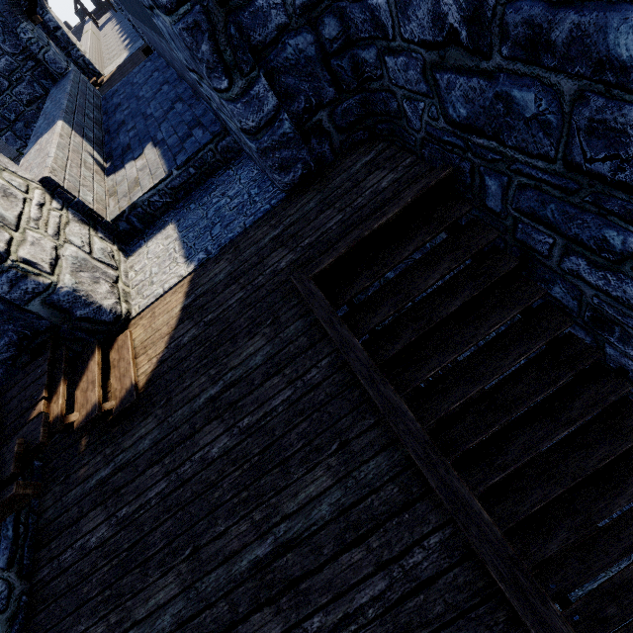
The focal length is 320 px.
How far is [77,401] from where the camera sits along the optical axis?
368 cm

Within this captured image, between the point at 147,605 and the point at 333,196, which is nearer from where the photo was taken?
the point at 147,605

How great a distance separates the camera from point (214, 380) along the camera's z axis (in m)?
3.37

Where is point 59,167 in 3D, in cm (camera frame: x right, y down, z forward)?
(-423, -245, 521)

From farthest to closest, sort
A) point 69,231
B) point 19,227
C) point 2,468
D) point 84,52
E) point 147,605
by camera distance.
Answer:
point 84,52 > point 69,231 > point 19,227 > point 2,468 > point 147,605

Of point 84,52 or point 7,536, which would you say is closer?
point 7,536

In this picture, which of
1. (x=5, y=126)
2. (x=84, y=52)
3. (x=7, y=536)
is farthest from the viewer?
(x=84, y=52)

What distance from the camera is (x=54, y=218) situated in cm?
450

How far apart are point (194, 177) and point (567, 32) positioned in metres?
5.35

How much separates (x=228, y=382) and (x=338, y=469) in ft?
4.79

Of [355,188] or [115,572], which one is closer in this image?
[115,572]

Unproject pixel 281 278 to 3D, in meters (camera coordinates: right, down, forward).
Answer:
(-0.41, -0.44, 3.68)

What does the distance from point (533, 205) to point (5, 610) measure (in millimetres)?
6020

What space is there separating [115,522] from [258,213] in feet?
12.9

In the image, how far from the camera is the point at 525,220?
10.1 feet

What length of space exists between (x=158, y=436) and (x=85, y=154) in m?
6.48

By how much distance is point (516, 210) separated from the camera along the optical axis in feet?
10.1

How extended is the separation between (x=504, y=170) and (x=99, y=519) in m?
5.11

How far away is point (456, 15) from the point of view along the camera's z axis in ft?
7.57

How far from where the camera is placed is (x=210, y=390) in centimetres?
332

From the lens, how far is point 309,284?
132 inches

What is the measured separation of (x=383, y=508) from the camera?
7.10ft

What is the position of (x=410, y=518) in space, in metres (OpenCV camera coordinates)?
(0.62, 1.32, 2.07)
